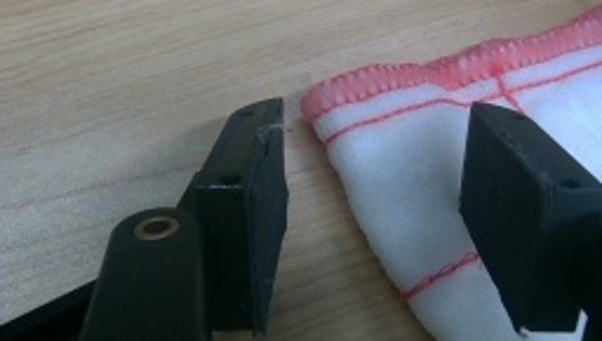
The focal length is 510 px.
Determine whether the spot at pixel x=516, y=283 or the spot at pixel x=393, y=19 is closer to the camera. spot at pixel x=516, y=283
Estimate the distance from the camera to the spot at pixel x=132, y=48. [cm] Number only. 11.8
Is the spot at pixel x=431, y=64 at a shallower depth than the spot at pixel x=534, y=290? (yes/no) No
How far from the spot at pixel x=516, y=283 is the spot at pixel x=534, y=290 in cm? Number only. 0.4
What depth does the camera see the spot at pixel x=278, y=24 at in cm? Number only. 12.8
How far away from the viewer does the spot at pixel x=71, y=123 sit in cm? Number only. 11.0
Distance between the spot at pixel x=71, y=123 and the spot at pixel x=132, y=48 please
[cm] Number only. 2.2
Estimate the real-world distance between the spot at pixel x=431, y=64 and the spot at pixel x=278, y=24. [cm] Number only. 4.0
